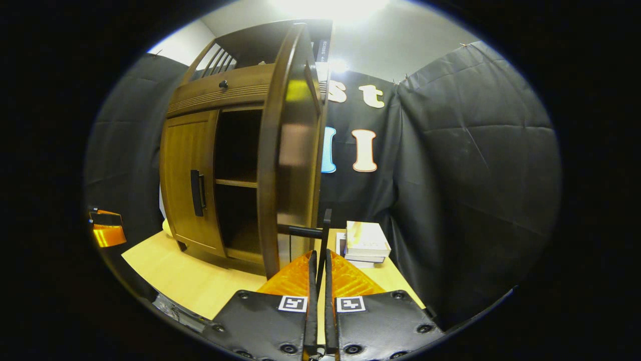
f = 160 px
Input: how far away is pixel (343,93) from the camera in this shot
I need it in inches. Number only.
Output: 34.6
Input: Give me the direct distance from pixel (420,219) to pixel (435,131). I need it in inches. Number only.
Output: 19.2
Input: how much further is pixel (220,213) than pixel (218,125) from the cam
I need it in inches. Number only.
Output: 2.1
Input: Work out how far pixel (218,125) is from pixel (384,250). I need it in inches. Number only.
Output: 24.3
